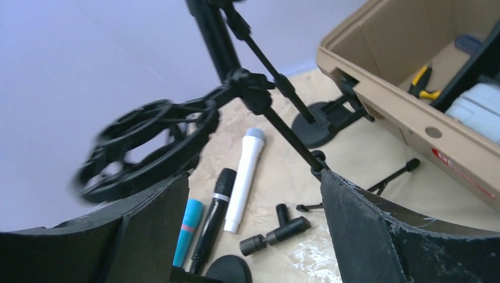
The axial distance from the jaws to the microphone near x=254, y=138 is 319 millimeters.
